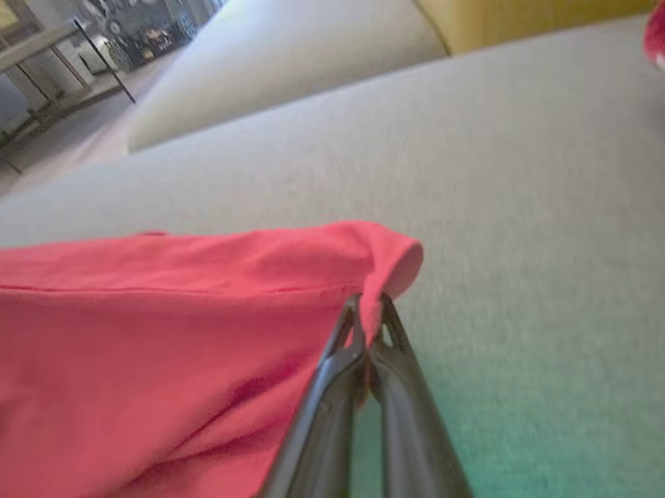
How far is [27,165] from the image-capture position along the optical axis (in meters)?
1.981

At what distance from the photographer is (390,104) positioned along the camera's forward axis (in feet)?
0.914

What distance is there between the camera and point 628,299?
0.119 meters

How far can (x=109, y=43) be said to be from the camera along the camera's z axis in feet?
9.449

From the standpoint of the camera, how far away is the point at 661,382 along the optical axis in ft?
0.324

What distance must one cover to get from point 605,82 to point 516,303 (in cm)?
19.1

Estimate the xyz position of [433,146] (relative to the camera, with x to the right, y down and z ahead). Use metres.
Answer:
(0.064, -0.065, 0.217)

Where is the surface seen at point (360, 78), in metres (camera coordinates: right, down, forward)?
(0.043, -0.252, 0.522)

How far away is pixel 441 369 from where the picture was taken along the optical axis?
0.126m

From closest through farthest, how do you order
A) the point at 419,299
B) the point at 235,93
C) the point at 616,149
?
1. the point at 419,299
2. the point at 616,149
3. the point at 235,93

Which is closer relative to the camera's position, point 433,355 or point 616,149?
point 433,355

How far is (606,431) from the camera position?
0.317ft

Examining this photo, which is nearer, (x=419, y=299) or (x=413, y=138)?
(x=419, y=299)

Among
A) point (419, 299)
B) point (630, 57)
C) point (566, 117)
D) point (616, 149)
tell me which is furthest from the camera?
point (630, 57)

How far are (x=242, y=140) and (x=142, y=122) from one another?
0.395 m

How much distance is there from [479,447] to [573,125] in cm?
18.9

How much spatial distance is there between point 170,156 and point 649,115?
1.229ft

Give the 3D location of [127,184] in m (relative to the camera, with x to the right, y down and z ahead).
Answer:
(-0.186, -0.058, 0.331)

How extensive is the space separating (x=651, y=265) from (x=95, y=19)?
3.955 metres

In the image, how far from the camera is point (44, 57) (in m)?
2.666

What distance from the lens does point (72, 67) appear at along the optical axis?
279.8 centimetres

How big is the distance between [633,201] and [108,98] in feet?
8.745

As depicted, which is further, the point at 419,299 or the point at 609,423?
the point at 419,299
